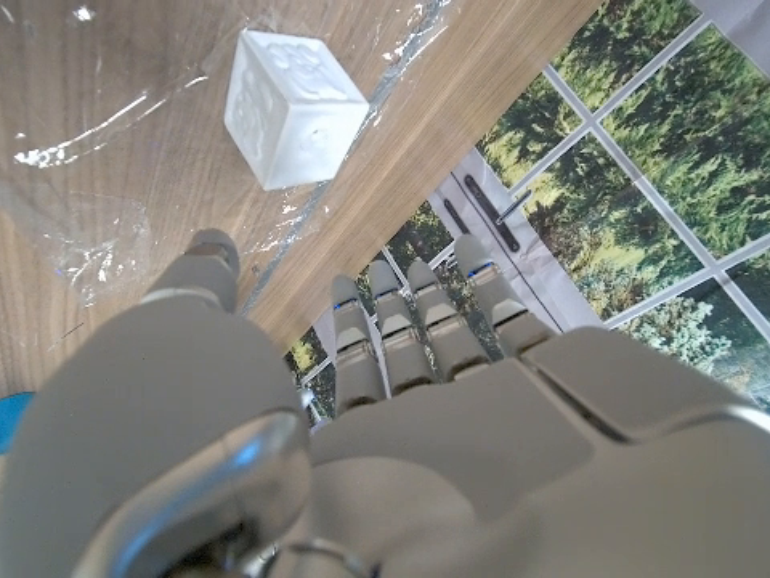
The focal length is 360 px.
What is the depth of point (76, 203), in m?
0.20
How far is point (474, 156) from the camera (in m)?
0.51
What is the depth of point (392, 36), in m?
0.24
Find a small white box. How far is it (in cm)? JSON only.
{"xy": [295, 101], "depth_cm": 17.5}
